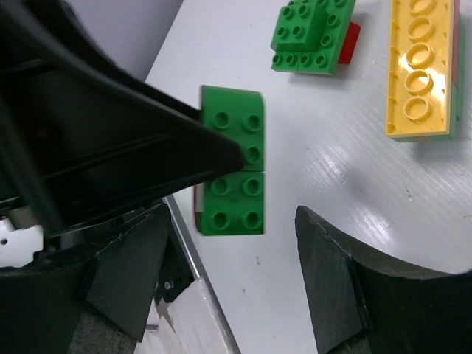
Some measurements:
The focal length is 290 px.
If the image is turned a quarter turn counterclockwise, does the green brick at (233, 197) end up lower or higher than the green lego at (325, 25)?
A. lower
B. higher
=> A
Using top-left origin pixel coordinates, which of the green brick at (233, 197) or the green lego at (325, 25) has the minimum vertical coordinate?
A. the green brick
B. the green lego
=> B
If I nudge the green lego at (325, 25) closer to the green brick at (233, 197), which way does it travel in the photo, left or right?
A. left
B. right
=> A
